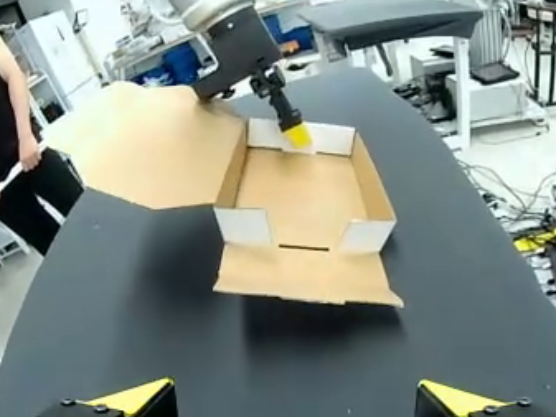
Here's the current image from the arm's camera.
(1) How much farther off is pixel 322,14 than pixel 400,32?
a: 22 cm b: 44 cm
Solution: b
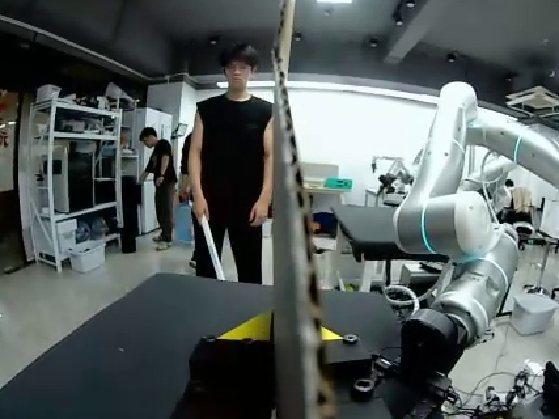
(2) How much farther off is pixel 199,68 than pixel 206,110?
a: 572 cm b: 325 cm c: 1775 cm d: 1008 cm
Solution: b
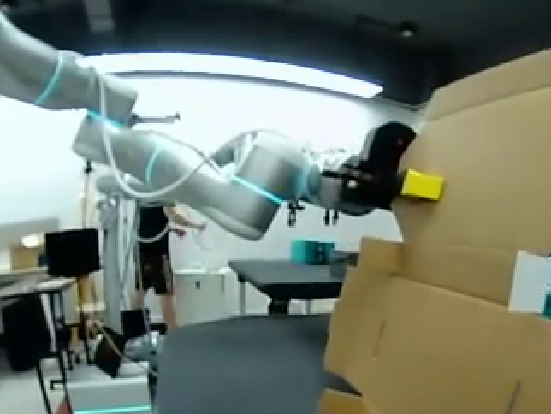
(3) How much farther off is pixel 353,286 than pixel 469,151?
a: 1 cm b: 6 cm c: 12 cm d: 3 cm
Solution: c
